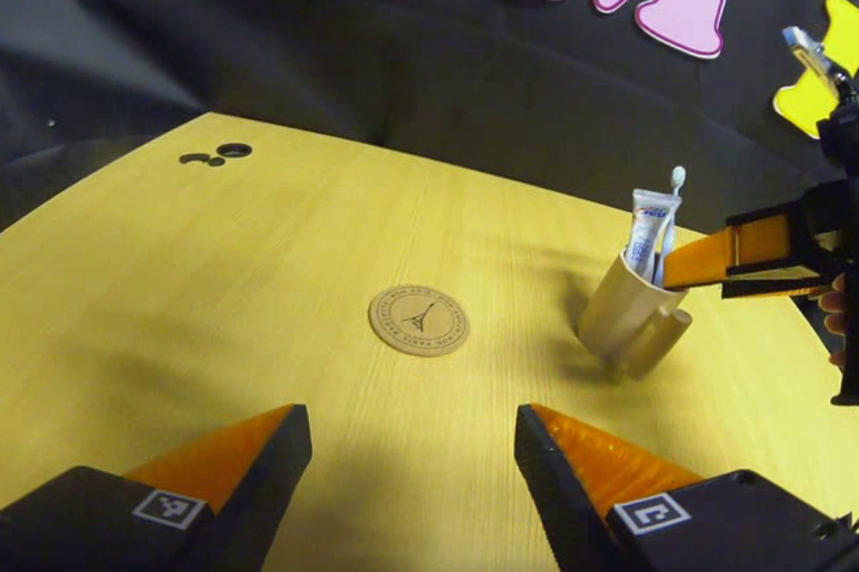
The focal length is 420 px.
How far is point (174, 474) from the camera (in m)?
0.08
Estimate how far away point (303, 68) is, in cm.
57.7
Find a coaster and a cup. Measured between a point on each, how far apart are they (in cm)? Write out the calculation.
Coaster: at (419, 321), depth ≈ 36.4 cm
Cup: at (631, 318), depth ≈ 34.4 cm
Difference in the image plane ≈ 19.6 cm
Depth difference = 36.4 − 34.4 = 2.0 cm
Distance = √(difference in the image plane² + depth difference²) = √(19.6² + 2.0²) = 19.7 cm
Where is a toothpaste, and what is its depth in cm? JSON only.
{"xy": [647, 225], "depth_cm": 36.0}
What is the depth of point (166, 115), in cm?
61.3
